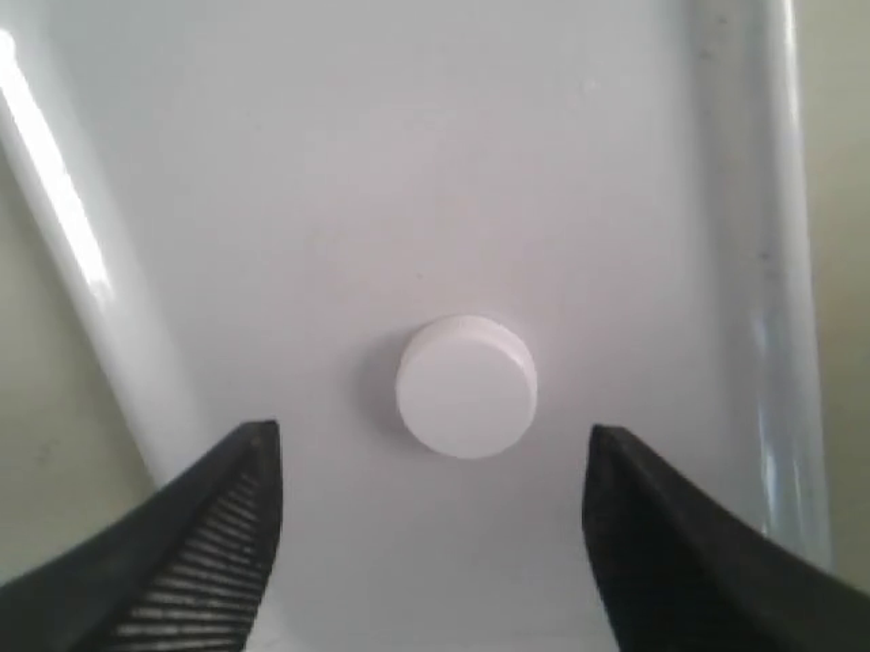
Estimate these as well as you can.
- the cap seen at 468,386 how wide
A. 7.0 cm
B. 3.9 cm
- B. 3.9 cm
